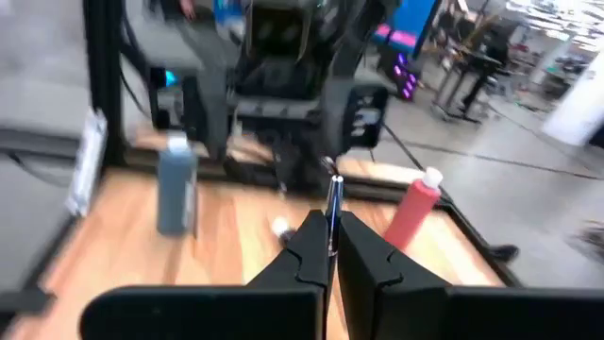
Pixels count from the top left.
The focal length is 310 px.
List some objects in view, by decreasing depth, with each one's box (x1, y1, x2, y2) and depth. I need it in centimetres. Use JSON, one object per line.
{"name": "red bottle", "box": [384, 167, 443, 250], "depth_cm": 50.7}
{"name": "gray bottle", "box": [158, 134, 197, 236], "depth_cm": 39.6}

